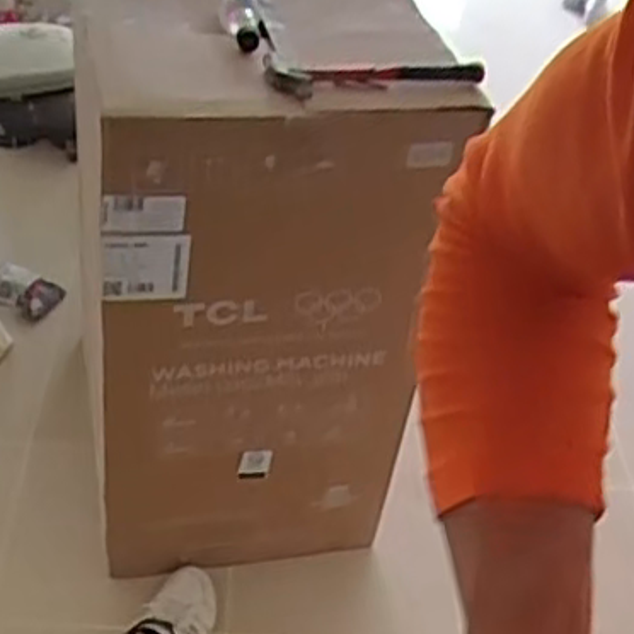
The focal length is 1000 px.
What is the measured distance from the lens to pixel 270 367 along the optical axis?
155.1 centimetres

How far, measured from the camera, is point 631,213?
0.334 m

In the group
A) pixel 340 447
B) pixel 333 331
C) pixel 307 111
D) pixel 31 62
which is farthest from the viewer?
pixel 31 62

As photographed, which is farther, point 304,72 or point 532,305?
point 304,72

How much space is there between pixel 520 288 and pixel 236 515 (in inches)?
55.36

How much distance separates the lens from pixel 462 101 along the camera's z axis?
55.15 inches

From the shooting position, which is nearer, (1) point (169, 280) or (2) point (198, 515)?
(1) point (169, 280)

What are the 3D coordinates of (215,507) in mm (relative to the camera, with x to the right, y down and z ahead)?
(-179, 335, 1736)

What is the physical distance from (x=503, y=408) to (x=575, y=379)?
0.125 feet

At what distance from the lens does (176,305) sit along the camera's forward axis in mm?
1422

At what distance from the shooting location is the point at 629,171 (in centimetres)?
32.6

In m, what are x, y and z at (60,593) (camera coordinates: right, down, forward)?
(-0.482, 0.520, 1.822)

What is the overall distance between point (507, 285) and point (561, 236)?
3.2 centimetres

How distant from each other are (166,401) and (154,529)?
0.320 metres

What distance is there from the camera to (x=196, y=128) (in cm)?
118.8

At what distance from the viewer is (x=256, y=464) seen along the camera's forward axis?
1.695 metres

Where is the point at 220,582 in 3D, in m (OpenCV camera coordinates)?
(-0.196, 0.539, 1.990)

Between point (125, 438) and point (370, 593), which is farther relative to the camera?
point (370, 593)

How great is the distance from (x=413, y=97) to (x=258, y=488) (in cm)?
74.4

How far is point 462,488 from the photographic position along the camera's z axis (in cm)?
40.0

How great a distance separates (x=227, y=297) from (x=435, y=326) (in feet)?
3.344

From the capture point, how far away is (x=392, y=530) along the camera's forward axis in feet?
6.148

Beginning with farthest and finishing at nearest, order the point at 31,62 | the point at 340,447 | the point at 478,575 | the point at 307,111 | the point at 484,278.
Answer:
the point at 31,62, the point at 340,447, the point at 307,111, the point at 484,278, the point at 478,575
